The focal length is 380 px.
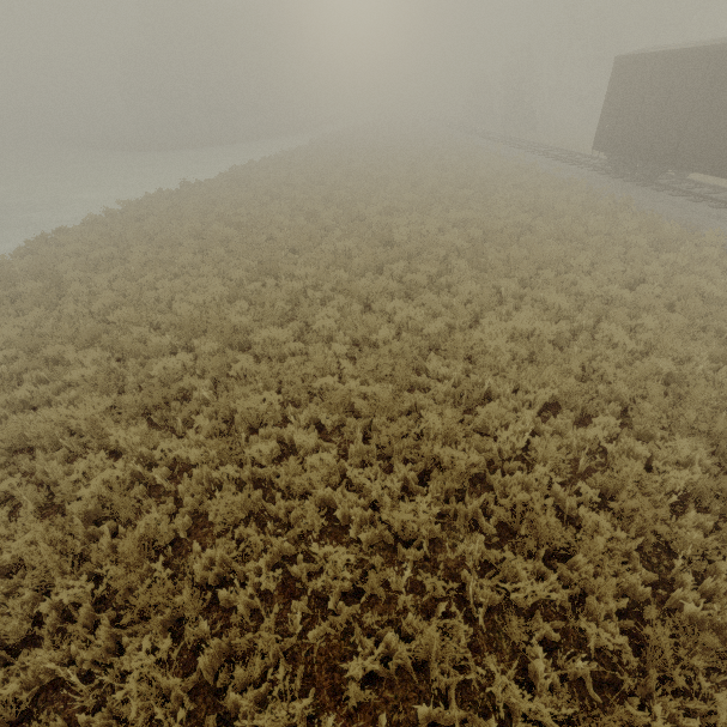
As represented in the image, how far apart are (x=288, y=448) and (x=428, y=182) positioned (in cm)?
1836

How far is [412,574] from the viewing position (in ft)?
14.1

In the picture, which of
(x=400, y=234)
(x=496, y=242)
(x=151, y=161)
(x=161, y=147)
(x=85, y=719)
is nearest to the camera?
(x=85, y=719)

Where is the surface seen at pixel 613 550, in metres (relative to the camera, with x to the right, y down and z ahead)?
(3.00, 2.24, 4.58)

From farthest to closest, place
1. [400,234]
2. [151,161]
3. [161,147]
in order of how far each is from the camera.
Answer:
[161,147]
[151,161]
[400,234]

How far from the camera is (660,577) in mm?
4534

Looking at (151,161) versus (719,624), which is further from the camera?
(151,161)

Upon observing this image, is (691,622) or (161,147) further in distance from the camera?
(161,147)

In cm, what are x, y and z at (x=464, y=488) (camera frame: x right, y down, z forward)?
(150, 185, 569)

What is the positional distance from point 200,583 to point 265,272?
923 centimetres

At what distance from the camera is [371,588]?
14.9 feet

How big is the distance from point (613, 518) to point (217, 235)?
1494 centimetres

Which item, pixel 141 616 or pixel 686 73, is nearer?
pixel 141 616

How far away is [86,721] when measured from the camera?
366cm

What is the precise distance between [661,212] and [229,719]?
19098 millimetres

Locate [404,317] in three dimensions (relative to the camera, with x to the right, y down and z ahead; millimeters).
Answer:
(948, -1058, 8919)

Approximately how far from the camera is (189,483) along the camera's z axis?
227 inches

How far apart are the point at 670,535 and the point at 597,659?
6.00 feet
